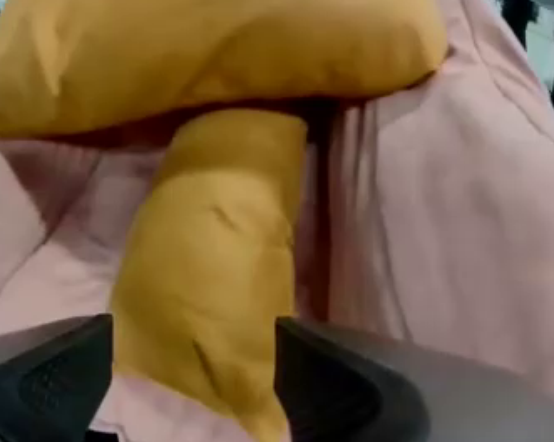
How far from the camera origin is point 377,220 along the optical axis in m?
0.146

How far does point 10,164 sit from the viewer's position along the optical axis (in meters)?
0.200

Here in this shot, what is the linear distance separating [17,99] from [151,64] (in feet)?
0.574

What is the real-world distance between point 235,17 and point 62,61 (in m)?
0.154

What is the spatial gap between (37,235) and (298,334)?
359 mm

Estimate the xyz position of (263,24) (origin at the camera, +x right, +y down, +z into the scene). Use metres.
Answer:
(0.000, -0.118, 0.131)

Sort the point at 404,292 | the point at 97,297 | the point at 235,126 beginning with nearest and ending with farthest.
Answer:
1. the point at 404,292
2. the point at 235,126
3. the point at 97,297

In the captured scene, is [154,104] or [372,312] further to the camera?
[154,104]

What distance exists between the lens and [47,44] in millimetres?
128

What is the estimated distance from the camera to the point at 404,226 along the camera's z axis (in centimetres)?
13.0

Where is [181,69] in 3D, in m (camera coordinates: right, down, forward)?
(-0.061, -0.108, 0.151)

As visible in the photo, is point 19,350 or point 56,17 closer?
point 19,350

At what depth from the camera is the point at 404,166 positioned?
0.477 feet

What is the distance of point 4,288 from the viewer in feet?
0.641

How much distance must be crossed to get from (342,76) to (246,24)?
2.94 inches

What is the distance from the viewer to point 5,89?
0.464ft

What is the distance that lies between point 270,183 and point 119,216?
240 mm

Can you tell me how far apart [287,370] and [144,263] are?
119mm

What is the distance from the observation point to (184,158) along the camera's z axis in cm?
19.0

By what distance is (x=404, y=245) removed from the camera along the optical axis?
126 mm

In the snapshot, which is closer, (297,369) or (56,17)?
(297,369)

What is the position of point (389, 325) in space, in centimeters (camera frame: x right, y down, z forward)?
(5.3, 4.7, 11.6)

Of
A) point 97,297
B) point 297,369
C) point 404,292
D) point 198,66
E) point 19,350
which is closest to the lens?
point 19,350
